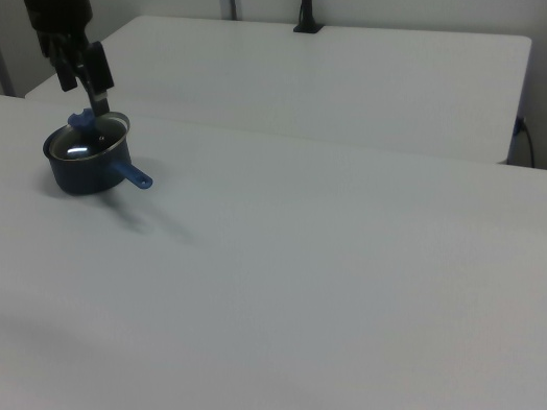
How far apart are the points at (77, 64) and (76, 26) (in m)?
0.053
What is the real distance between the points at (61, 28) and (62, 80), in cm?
12.9
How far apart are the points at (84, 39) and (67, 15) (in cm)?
3.7
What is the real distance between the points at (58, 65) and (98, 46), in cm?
12.8
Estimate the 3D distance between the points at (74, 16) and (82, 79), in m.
0.079
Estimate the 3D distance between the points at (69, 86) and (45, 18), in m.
0.149
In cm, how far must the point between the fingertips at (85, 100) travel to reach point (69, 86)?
4.4
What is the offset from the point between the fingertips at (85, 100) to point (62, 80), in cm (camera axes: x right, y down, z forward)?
-3.5, -2.8, 1.5
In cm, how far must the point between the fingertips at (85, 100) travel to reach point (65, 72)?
5.1
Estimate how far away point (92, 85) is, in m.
0.762
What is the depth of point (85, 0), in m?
0.755
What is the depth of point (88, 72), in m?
0.754
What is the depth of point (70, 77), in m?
0.871
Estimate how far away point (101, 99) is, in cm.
79.7
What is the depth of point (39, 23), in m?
0.748
